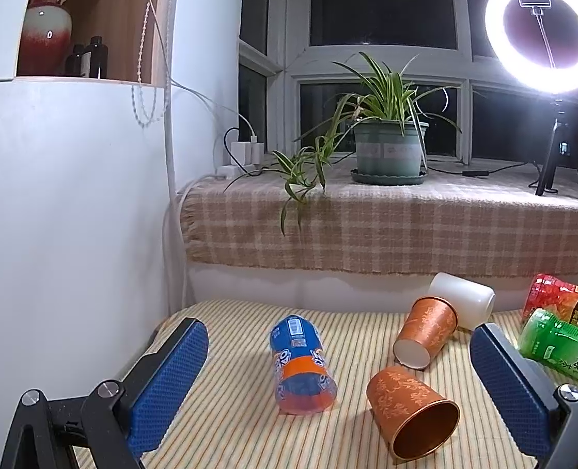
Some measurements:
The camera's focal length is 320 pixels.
which is nearer, pixel [129, 333] or pixel [308, 445]
Reply in plain English. -> Looking at pixel [129, 333] and pixel [308, 445], the camera sits closer to pixel [308, 445].
quick q: pixel [441, 79] under 20 in from the cam? -> No.
Pixel [288, 339] or pixel [318, 276], farther from camera? Reply in plain English. -> Of pixel [288, 339] and pixel [318, 276], the one farther from the camera is pixel [318, 276].
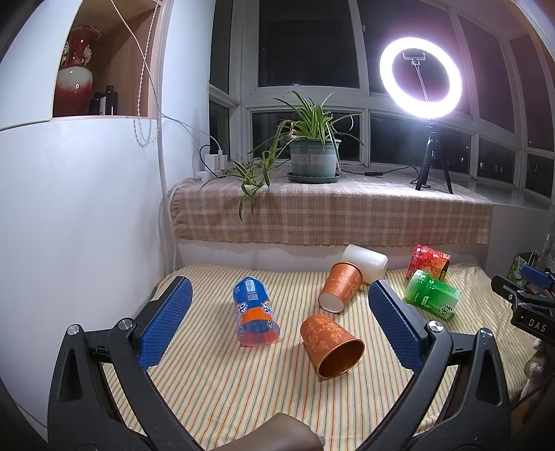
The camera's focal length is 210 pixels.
which is nearer, pixel [294, 324] or pixel [402, 148]
Reply in plain English. -> Looking at pixel [294, 324] and pixel [402, 148], the camera sits closer to pixel [294, 324].
quick q: pixel [316, 197] under 10 in from the cam? -> No.
Pixel [203, 241] or pixel [403, 204], farther from camera? Reply in plain English. -> Of pixel [203, 241] and pixel [403, 204], the one farther from the camera is pixel [203, 241].
